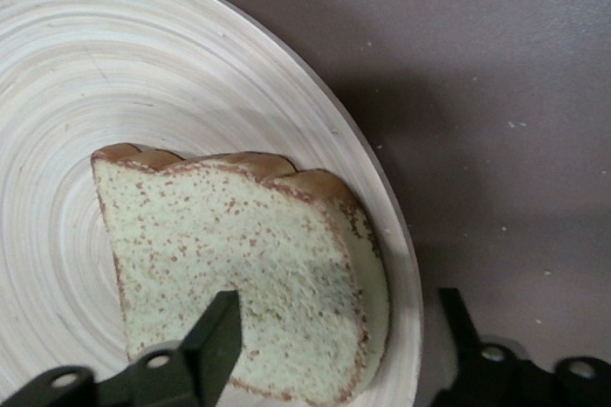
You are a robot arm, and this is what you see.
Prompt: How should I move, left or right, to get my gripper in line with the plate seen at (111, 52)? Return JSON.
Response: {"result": "left"}

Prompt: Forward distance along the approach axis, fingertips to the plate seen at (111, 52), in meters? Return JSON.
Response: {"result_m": 0.053}

